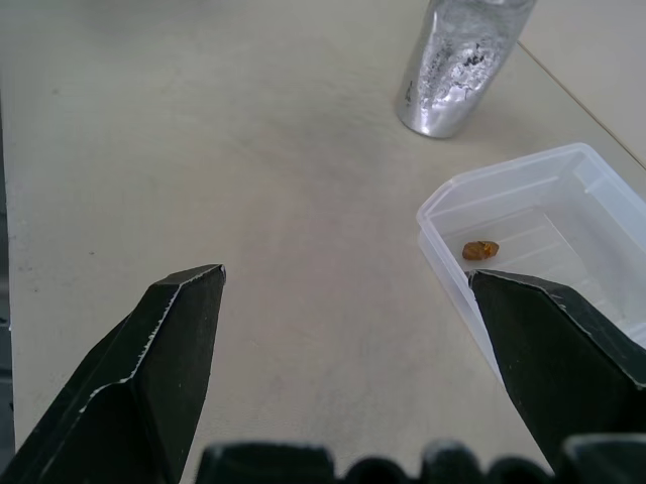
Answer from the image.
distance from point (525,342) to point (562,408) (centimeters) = 1.4
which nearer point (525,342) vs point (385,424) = point (525,342)
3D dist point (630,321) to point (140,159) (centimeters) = 30.5
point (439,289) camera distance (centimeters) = 22.1
